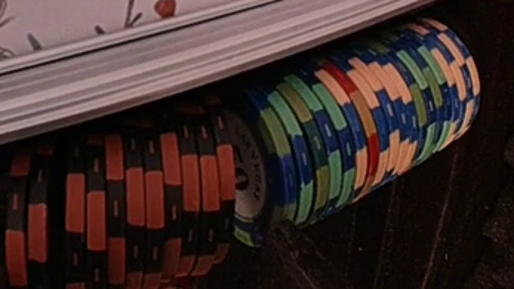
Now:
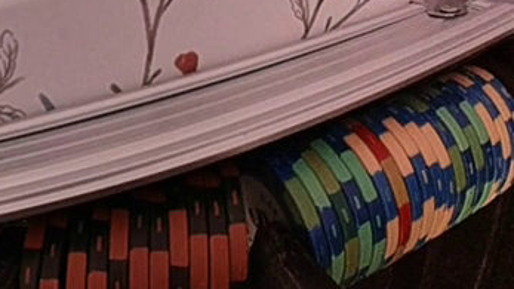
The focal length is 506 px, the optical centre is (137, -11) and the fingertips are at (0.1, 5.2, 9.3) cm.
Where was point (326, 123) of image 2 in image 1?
[300, 56]
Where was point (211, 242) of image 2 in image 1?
[201, 162]
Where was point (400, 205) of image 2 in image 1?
[368, 135]
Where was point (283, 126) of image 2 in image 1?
[264, 53]
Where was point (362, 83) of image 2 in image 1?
[332, 19]
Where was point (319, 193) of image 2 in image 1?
[291, 122]
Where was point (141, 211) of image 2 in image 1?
[133, 135]
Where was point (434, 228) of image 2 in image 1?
[400, 163]
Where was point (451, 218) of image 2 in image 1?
[414, 154]
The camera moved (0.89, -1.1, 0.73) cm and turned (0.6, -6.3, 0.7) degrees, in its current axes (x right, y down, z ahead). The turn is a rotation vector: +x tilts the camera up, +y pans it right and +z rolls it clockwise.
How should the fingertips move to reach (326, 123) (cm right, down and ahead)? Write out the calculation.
Same point in image 1: (300, 56)
Lens distortion: too large to triangulate
Depth by eye ~ 9.9 cm
Right of the camera ~ 4.0 cm
Down from the camera ~ 2.8 cm
Offset = (right, down, depth) - fingertips = (4.0, 2.8, 9.9) - (0.1, 5.2, 9.3) = (3.9, -2.4, 0.6) cm
Between the fingers? no
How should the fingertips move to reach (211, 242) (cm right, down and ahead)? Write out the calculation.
Same point in image 1: (201, 162)
Lens distortion: too large to triangulate
Depth by eye ~ 7.9 cm
Right of the camera ~ 1.3 cm
Down from the camera ~ 4.3 cm
Offset = (right, down, depth) - fingertips = (1.3, 4.3, 7.9) - (0.1, 5.2, 9.3) = (1.2, -0.9, -1.4) cm
Between the fingers? maybe
